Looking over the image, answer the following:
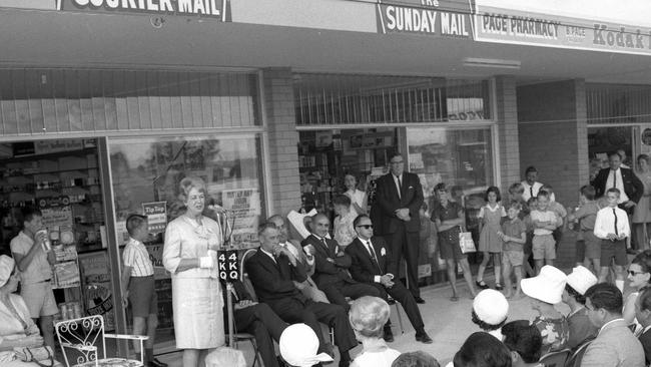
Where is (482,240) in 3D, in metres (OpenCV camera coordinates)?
(1.97, 0.71, 9.51)

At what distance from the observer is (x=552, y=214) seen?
30.5 ft

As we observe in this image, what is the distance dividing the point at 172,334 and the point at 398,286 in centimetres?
232

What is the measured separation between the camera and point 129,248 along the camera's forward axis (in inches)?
268

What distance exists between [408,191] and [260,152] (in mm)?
1842

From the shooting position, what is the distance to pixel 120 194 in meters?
7.35

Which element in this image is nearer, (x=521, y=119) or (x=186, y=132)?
(x=186, y=132)

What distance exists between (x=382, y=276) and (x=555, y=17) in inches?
131

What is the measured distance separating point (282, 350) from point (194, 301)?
1855 mm

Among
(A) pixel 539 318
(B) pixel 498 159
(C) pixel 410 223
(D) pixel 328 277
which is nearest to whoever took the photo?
(A) pixel 539 318

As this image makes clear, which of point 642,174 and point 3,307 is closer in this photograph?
point 3,307

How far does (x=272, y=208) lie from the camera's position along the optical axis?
330 inches

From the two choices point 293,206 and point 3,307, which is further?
point 293,206

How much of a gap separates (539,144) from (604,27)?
411 cm

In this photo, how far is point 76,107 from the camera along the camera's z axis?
22.7 feet

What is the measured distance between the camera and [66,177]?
9344 millimetres

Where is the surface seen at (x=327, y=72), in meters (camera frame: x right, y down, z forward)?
(0.02, -1.32, 9.00)

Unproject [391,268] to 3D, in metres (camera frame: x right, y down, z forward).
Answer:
(0.75, 0.97, 8.64)

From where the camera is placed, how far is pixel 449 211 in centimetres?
933

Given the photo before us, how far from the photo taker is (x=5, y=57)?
6324mm

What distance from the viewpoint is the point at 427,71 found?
9.91 m

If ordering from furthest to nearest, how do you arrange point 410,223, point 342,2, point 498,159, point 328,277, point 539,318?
point 498,159
point 410,223
point 328,277
point 342,2
point 539,318

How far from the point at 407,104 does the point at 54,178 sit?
463cm
